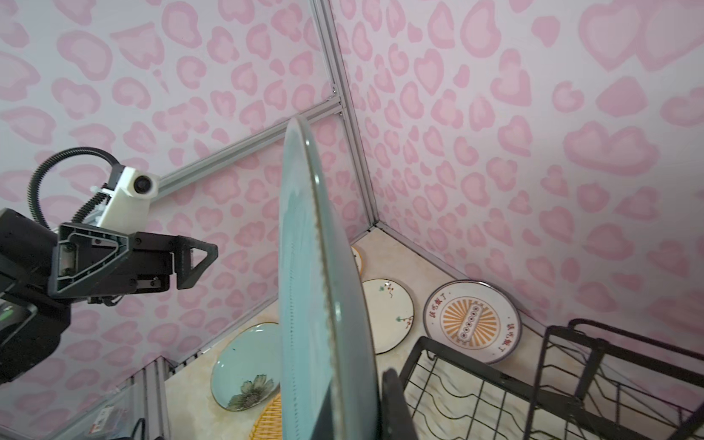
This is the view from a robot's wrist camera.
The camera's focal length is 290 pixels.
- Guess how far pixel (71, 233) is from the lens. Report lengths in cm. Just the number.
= 28.5
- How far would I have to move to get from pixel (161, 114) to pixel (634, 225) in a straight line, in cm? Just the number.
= 84.4
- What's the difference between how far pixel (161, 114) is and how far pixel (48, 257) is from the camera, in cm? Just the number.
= 30.1
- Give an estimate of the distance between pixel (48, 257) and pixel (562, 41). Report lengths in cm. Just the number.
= 64.0
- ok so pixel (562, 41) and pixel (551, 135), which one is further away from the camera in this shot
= pixel (551, 135)
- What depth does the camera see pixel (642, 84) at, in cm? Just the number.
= 31.3
